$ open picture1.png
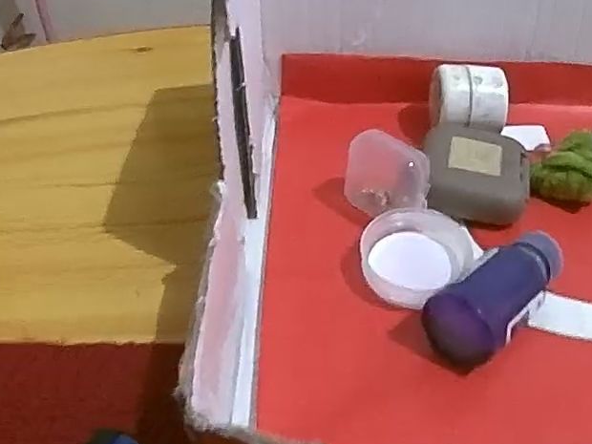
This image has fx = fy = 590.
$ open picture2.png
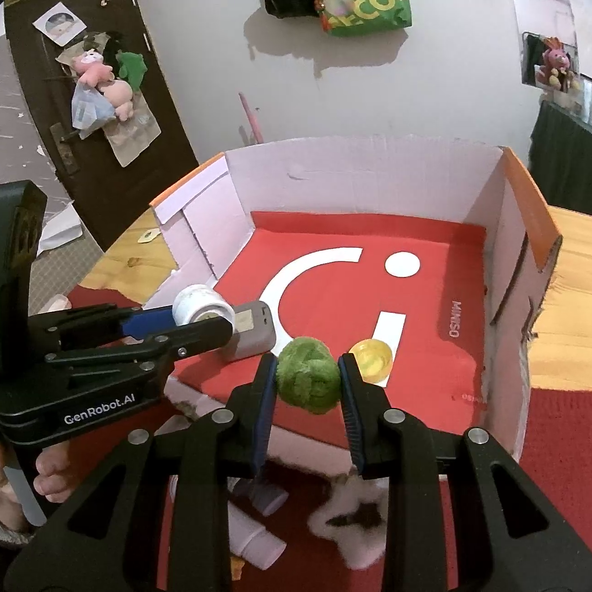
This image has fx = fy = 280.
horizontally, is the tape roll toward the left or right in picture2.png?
Left.
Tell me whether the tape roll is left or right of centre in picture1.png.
Right.
